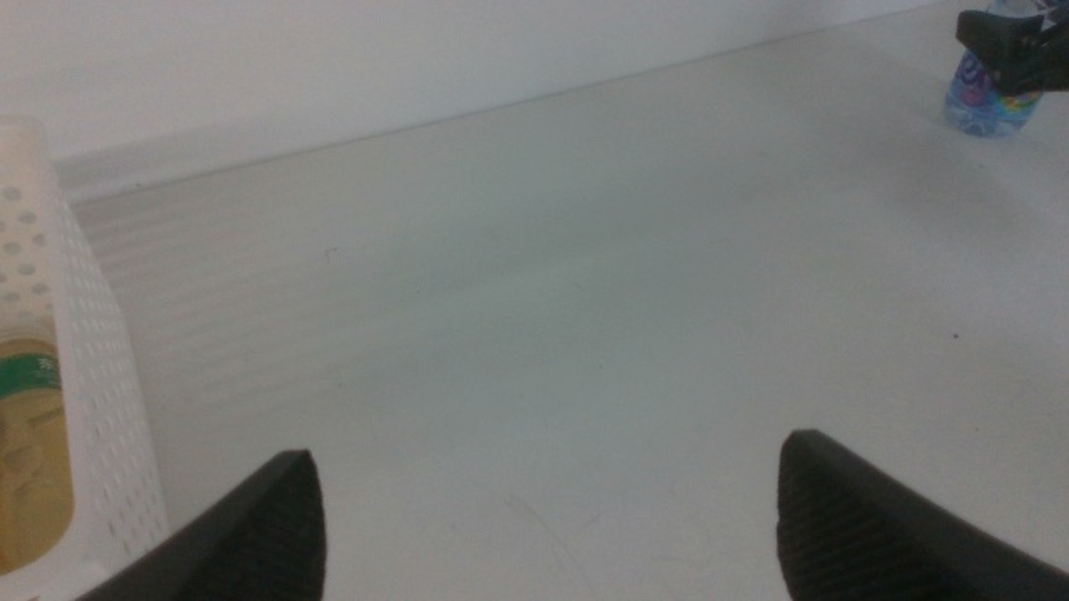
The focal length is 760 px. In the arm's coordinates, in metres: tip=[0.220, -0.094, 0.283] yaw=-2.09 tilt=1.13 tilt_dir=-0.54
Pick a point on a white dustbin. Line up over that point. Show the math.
White dustbin: at (75, 384)
Spot straight below the gripper: below the picture
Error right in the picture ~ -0.178 m
Error up in the picture ~ 0.123 m
Picture right, in the arm's axes = (cos(yaw), sin(yaw)) = (cos(-2.09), sin(-2.09)) = (-0.496, -0.868)
Picture up, in the arm's axes = (-sin(yaw), cos(yaw)) = (0.868, -0.496)
Move = error right * picture right + error up * picture up = -0.178 * (-0.496, -0.868) + 0.123 * (0.868, -0.496) = (0.195, 0.093) m
Goal = tip + move = (0.220, -0.094) + (0.195, 0.093) = (0.415, -0.001) m
Distance to move = sqrt(0.195**2 + 0.093**2) = 0.216 m
Already lined up (within 0.02 m)? 0.216 >= 0.02, so no
